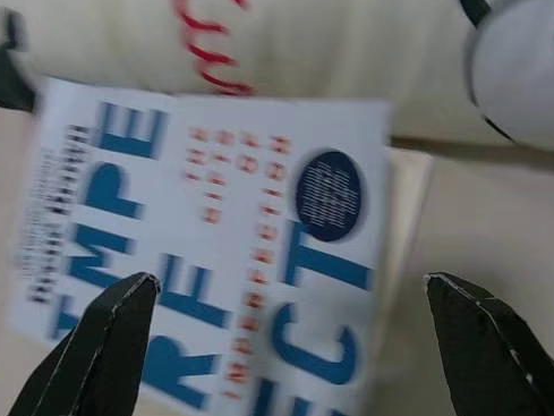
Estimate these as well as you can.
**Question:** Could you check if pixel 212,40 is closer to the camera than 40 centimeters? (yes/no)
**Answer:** Yes

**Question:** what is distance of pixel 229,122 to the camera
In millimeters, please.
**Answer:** Roughly 187 millimeters

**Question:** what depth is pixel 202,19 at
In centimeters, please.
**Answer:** Roughly 18.9 centimeters

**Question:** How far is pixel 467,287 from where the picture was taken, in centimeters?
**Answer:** Roughly 10.0 centimeters

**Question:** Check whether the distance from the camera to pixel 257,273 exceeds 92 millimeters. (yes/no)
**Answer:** Yes

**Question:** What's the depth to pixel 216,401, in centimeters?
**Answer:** Roughly 17.2 centimeters

